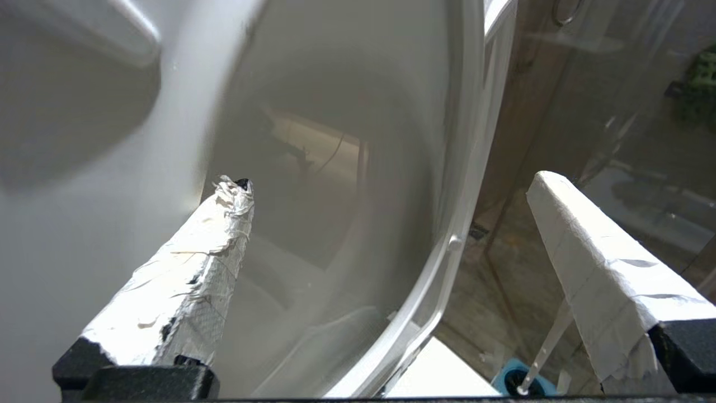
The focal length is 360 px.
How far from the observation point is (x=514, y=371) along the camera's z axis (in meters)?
0.702

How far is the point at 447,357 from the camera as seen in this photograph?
0.424 metres

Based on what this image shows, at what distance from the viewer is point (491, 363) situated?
2.527ft
